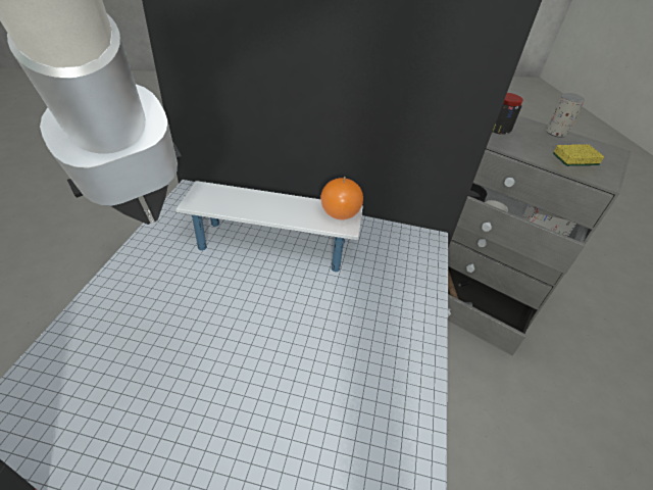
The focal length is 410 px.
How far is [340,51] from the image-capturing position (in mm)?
626

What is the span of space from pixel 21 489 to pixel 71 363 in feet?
0.570

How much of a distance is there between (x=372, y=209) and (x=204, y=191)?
320mm

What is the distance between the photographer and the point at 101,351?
553 mm

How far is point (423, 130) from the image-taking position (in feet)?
2.220

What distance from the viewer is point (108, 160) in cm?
26.6

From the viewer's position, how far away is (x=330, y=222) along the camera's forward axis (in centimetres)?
65.9

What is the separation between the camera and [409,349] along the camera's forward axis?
1.946 feet

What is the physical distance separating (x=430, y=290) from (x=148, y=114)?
0.526 meters

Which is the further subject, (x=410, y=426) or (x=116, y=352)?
(x=116, y=352)

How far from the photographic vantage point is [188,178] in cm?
85.8

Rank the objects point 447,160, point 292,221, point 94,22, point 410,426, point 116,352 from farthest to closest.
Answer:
point 447,160, point 292,221, point 116,352, point 410,426, point 94,22

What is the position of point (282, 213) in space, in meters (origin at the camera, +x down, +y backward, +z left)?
(-0.051, -0.665, 0.073)

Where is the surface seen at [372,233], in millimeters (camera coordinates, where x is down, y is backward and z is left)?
(-23, -781, -89)

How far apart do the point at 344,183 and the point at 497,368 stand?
105.7 cm

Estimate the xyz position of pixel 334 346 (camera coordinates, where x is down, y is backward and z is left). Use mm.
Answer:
(146, -587, -11)

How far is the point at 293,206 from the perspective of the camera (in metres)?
0.682

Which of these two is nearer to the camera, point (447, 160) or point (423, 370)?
point (423, 370)

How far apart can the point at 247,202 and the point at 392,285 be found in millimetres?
280

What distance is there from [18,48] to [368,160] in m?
0.590

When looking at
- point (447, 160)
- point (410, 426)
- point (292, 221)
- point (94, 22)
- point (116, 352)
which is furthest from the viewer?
point (447, 160)

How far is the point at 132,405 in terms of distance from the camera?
502 mm
